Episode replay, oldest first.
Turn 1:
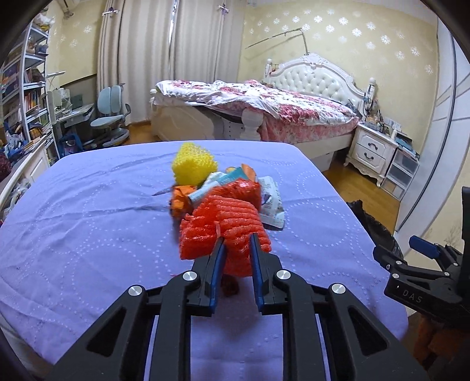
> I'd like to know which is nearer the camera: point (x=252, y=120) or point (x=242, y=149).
point (x=242, y=149)
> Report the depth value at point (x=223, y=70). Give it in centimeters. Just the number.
266.9
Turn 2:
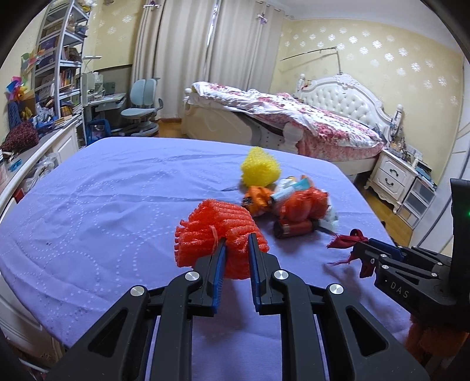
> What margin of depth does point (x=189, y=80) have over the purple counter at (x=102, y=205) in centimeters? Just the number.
208.6
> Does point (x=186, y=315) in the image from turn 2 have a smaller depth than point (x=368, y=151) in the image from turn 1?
yes
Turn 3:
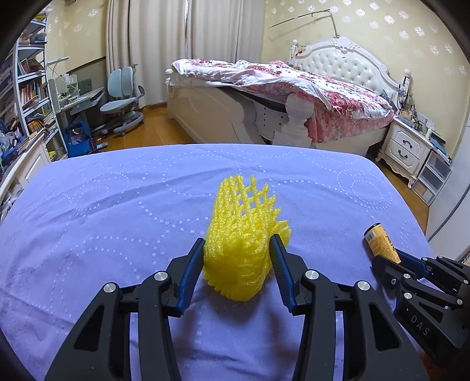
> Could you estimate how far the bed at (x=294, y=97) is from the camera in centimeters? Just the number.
45.6
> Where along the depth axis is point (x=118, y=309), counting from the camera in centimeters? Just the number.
5.3
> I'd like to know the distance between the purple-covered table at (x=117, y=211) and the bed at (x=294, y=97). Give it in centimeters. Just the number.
52.2
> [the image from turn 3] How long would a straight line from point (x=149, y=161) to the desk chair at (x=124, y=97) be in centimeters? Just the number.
221.5
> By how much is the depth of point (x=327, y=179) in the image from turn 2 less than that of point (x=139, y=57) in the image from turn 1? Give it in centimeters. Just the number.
133.4
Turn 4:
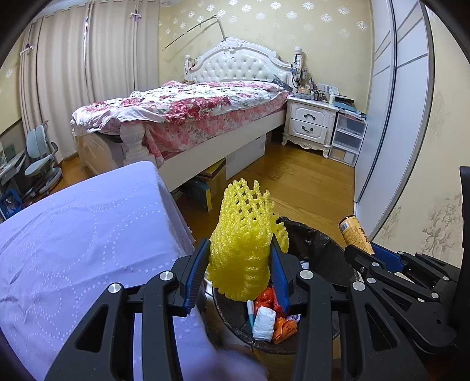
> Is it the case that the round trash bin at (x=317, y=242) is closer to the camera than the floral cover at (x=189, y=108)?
yes
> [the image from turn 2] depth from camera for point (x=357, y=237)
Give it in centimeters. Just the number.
18.0
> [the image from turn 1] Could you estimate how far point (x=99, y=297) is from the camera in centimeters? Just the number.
12.7
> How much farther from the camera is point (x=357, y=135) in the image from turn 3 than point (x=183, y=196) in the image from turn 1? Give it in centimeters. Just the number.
68.6
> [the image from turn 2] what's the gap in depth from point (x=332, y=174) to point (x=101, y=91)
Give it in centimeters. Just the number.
121.1
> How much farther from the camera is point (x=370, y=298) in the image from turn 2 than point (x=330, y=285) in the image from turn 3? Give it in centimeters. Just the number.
8.9
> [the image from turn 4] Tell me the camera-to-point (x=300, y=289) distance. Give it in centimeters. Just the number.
6.9
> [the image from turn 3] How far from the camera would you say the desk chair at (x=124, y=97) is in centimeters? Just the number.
163.9
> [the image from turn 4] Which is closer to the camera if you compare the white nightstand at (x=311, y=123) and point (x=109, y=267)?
point (x=109, y=267)
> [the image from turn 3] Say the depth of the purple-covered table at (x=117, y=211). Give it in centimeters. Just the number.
17.1
